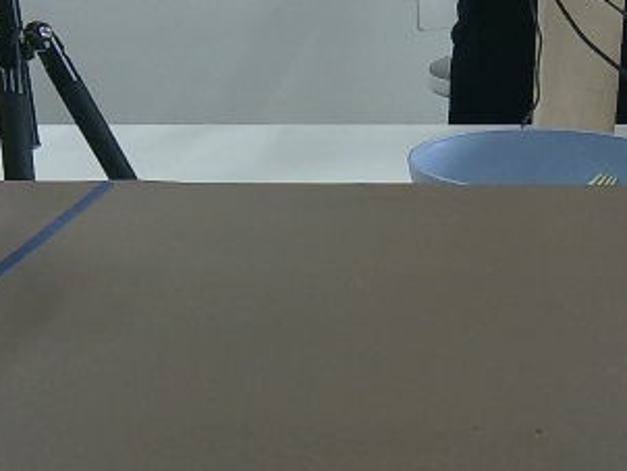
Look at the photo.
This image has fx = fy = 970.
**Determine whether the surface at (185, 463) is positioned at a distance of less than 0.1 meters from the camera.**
No.

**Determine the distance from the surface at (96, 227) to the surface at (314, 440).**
0.275 meters.

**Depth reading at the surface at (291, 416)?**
0.341 meters.

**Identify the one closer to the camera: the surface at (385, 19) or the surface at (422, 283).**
The surface at (422, 283).

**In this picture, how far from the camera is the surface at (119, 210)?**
0.588 meters.

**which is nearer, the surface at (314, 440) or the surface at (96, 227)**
The surface at (314, 440).

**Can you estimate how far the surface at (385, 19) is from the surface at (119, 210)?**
1.921 meters.

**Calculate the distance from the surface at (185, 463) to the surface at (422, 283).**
0.182 meters.

